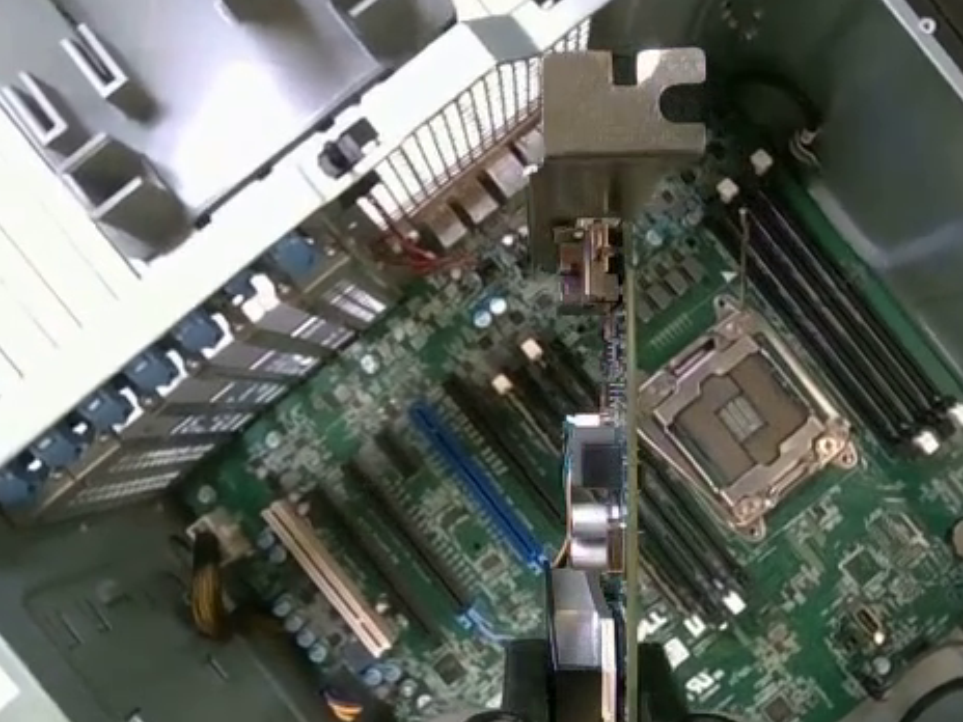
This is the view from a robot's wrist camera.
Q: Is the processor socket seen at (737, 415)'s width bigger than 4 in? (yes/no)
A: no
